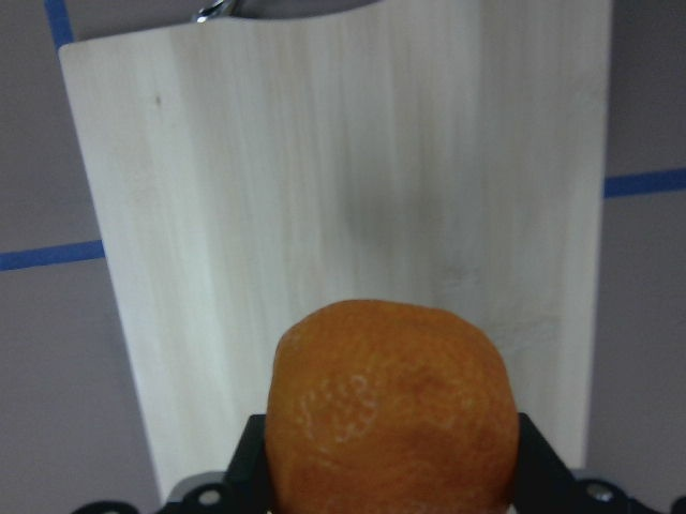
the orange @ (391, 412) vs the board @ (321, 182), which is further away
the board

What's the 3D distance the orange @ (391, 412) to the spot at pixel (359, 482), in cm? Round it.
around 2 cm

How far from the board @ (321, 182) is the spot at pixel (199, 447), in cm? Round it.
around 17 cm

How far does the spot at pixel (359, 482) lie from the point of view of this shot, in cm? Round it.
around 14 cm

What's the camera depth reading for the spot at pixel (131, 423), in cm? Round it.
around 30 cm

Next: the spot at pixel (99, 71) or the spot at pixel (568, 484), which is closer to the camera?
the spot at pixel (568, 484)

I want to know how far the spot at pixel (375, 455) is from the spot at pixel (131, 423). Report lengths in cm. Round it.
around 22 cm

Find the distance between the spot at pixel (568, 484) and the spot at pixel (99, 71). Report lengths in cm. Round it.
around 25 cm

